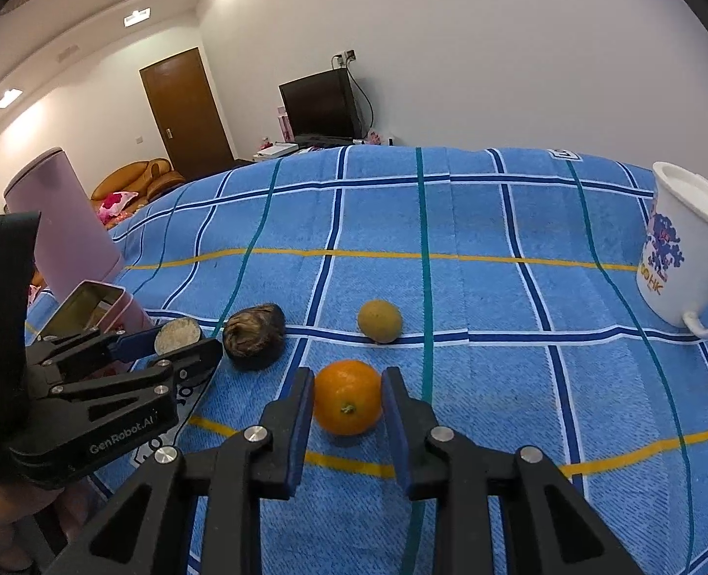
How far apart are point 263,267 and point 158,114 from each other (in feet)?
14.31

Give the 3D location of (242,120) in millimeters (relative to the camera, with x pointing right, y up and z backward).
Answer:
(-1320, 2023, -3038)

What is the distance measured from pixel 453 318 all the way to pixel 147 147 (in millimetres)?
4465

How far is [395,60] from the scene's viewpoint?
1175 mm

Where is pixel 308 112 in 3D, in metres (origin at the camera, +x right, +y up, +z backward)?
(-0.294, 1.167, -1.746)

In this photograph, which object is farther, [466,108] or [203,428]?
[466,108]

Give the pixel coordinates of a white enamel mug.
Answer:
(684, 256)

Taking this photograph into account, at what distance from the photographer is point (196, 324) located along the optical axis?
0.17 meters

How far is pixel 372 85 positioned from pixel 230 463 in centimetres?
176.9

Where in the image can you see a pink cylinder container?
(63, 226)

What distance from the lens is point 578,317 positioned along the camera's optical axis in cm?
15.3

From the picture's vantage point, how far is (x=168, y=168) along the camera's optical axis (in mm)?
2977

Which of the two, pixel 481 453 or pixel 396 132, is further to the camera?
pixel 396 132

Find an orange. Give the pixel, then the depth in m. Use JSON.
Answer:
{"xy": [348, 396], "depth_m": 0.115}

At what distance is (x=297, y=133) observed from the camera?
1.99 metres

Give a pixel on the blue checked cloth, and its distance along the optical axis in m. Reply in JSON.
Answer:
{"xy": [489, 378], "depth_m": 0.142}

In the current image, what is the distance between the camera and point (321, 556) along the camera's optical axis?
0.09m

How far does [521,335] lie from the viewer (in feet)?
0.51

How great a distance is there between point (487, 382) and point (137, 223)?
1.637 ft

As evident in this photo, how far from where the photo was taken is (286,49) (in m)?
1.70

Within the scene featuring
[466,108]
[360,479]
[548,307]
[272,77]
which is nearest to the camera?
[360,479]
